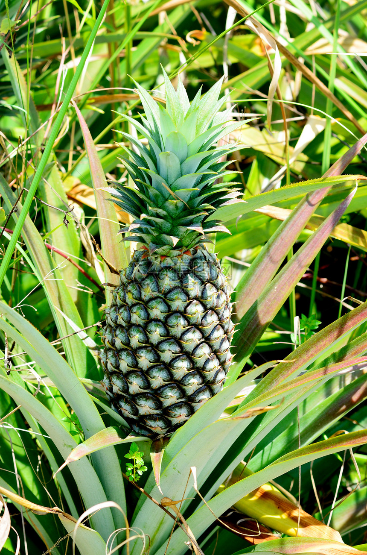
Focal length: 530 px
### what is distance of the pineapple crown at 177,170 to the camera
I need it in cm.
47.5 centimeters

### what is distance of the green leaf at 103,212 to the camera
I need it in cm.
56.8 centimeters

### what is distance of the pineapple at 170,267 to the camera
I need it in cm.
48.5 centimeters

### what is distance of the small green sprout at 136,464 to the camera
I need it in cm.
48.6 centimeters

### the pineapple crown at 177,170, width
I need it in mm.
107 millimeters

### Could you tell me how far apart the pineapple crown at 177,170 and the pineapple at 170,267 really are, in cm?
8.8 centimeters

